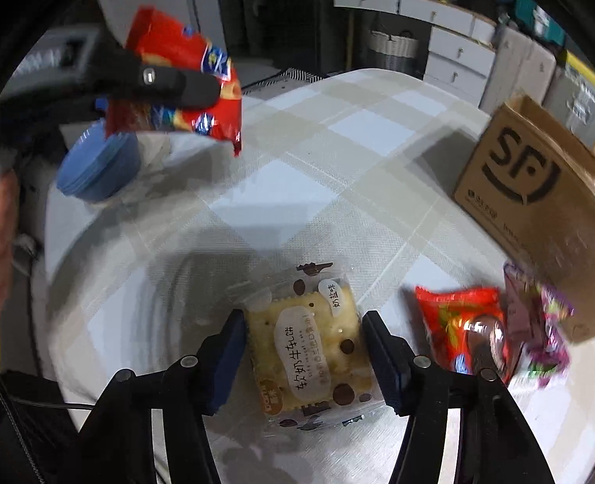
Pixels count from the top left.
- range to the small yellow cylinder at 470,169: can't see any small yellow cylinder
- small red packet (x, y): 465,326
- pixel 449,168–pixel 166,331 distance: 27 centimetres
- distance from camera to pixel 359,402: 9 centimetres
